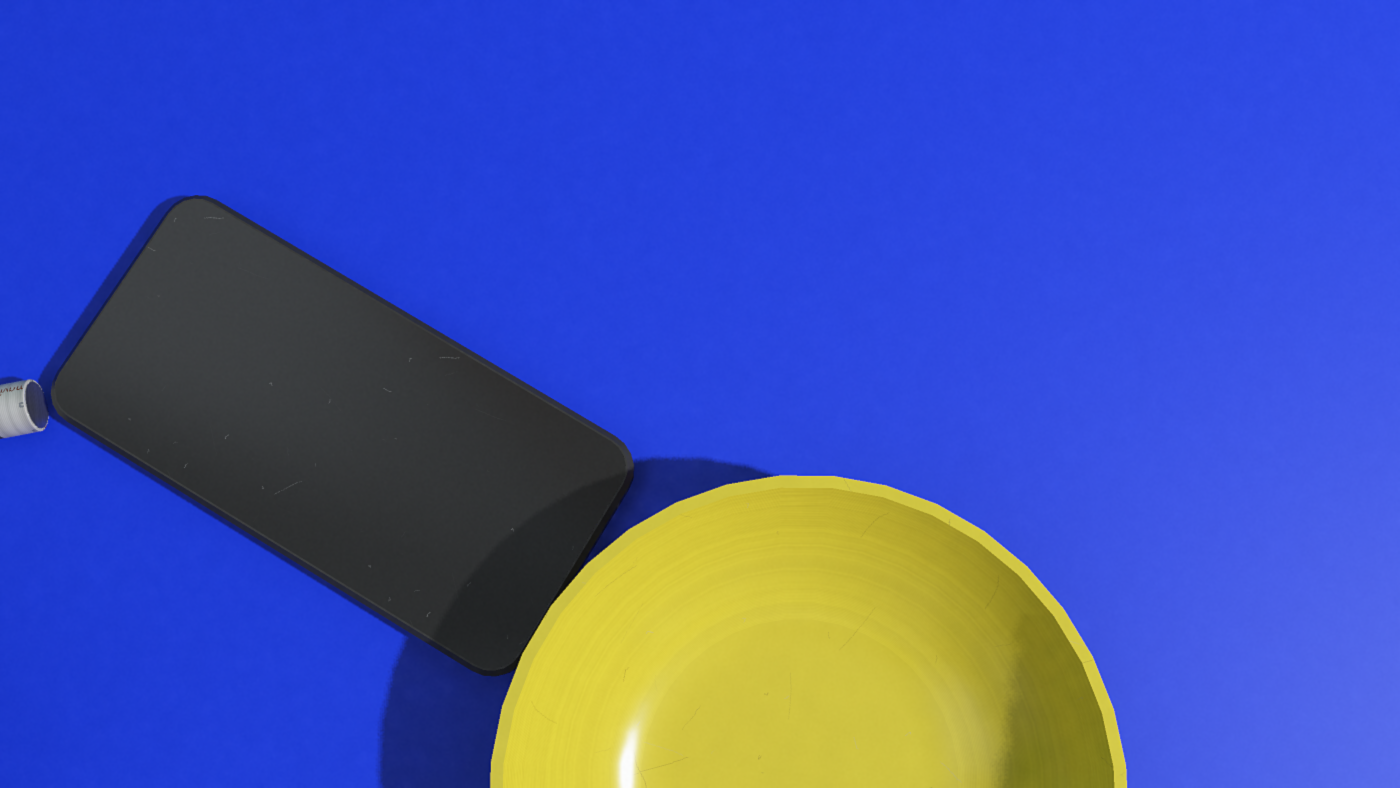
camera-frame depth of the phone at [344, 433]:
0.38 m
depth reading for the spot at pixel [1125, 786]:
0.34 m
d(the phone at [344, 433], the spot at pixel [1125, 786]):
0.22 m
